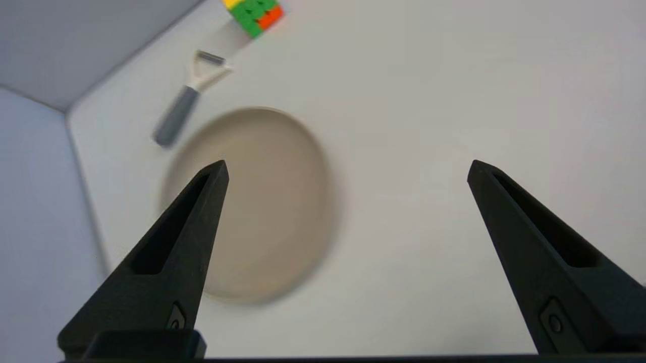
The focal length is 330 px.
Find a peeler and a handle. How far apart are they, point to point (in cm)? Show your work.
Peeler: pixel (200, 79), depth ≈ 44.1 cm
Handle: pixel (167, 132), depth ≈ 41.8 cm
Offset in the image plane ≈ 8.3 cm
Depth offset = 44.1 - 41.8 = 2.3 cm
Total distance = √(offset in the image plane² + depth offset²) = √(8.3² + 2.3²) = 8.6 cm
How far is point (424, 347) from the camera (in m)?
0.290
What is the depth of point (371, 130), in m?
0.354
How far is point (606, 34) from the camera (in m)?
0.307
